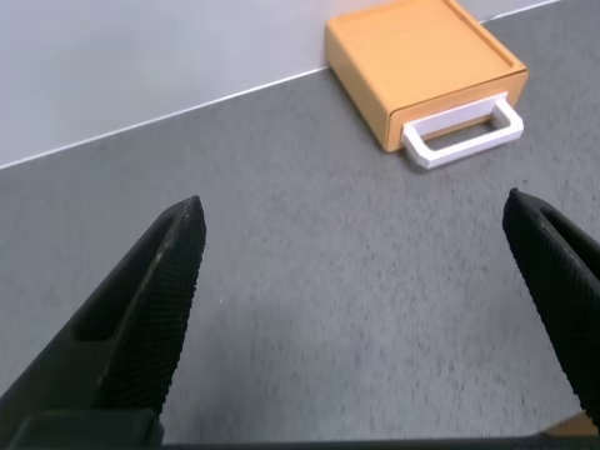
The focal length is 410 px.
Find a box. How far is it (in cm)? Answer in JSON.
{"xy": [420, 63], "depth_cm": 53.1}
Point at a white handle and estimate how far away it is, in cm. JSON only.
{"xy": [489, 106], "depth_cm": 52.6}
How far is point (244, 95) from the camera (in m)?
0.627
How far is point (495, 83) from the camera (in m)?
0.503
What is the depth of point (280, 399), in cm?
38.7
